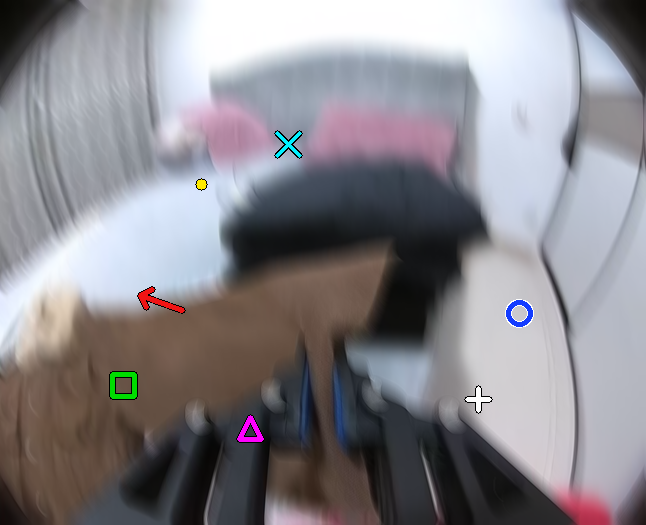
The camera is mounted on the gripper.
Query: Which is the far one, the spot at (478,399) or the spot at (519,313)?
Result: the spot at (519,313)
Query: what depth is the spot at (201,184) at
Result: about 104.0 centimetres
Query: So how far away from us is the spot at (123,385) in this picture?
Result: about 20.6 centimetres
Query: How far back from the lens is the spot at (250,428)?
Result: about 6.1 centimetres
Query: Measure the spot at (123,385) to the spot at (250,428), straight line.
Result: about 27.6 centimetres
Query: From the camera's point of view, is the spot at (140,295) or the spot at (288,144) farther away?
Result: the spot at (288,144)
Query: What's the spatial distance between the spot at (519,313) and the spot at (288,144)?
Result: about 167.1 centimetres
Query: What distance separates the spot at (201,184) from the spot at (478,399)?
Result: about 148.8 centimetres
